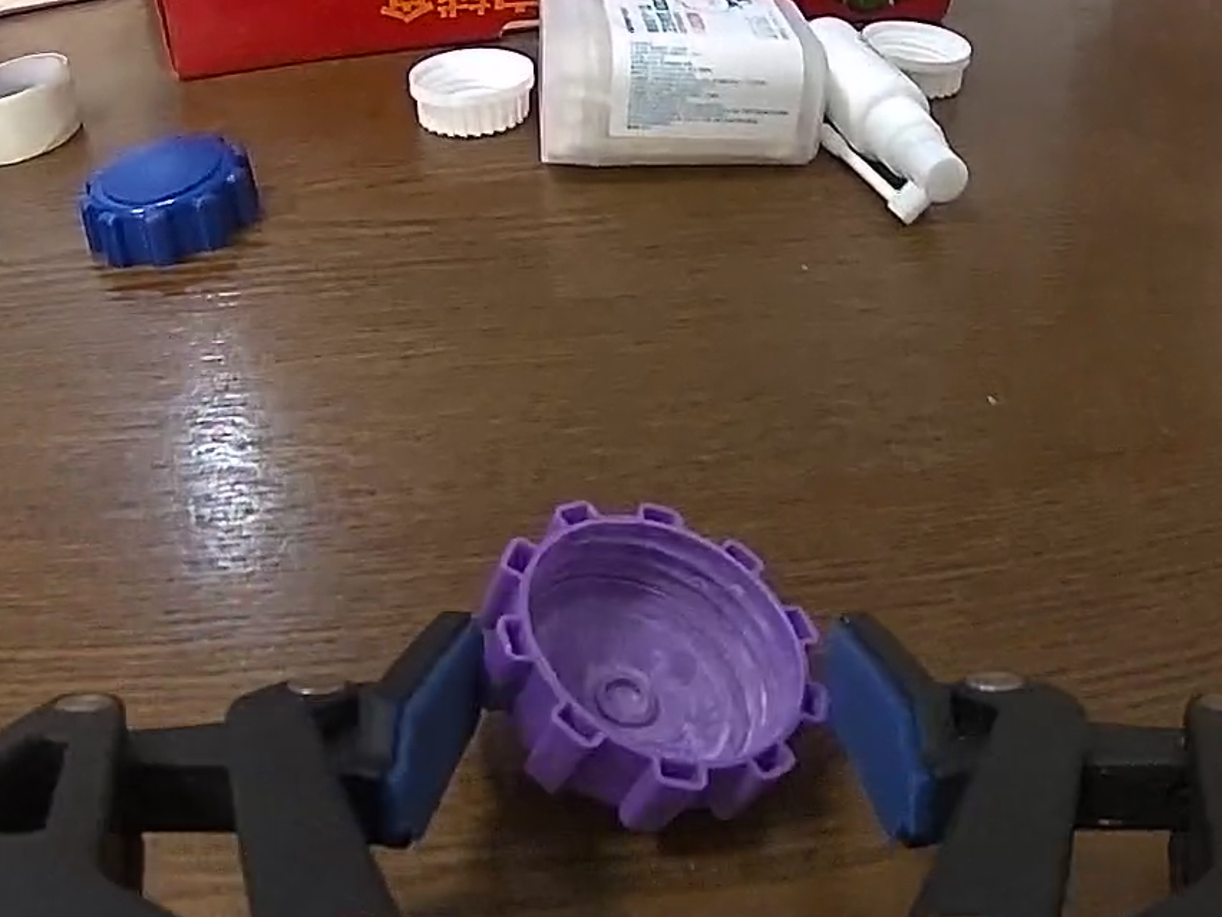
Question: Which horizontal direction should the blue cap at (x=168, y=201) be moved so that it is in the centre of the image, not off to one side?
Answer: Right

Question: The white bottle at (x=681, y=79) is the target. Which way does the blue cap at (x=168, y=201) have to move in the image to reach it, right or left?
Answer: Right

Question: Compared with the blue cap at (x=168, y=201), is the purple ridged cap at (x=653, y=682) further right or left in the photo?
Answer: Right

